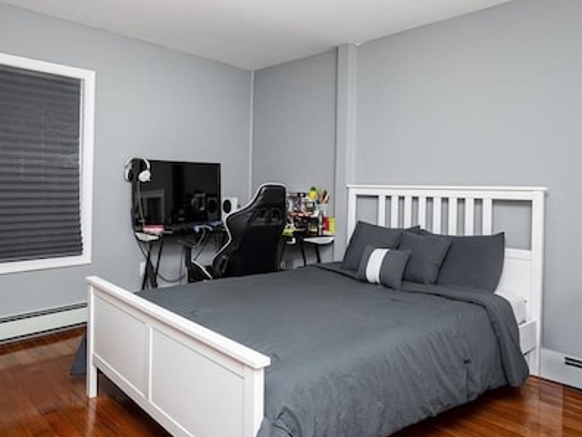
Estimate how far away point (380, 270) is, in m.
2.988
